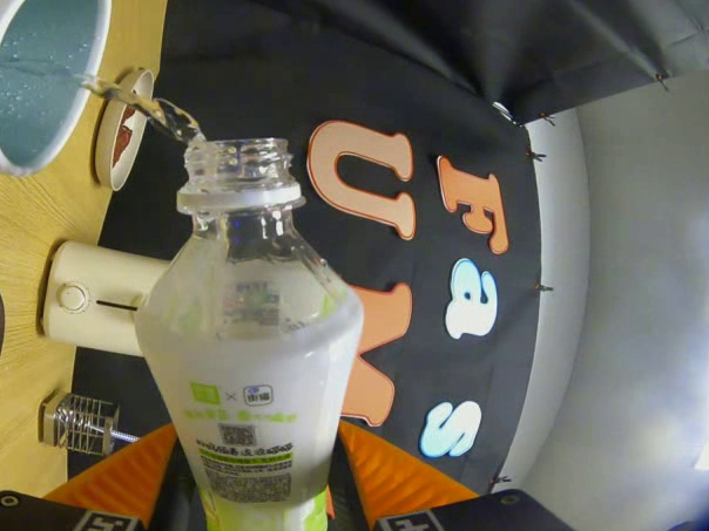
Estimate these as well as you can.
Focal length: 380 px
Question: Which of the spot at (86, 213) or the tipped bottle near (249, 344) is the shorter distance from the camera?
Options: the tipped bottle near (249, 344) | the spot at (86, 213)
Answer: the tipped bottle near (249, 344)

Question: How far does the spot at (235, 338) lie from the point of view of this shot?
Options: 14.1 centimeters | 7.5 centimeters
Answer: 7.5 centimeters

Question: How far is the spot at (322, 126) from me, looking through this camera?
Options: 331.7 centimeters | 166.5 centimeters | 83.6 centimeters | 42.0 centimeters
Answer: 83.6 centimeters

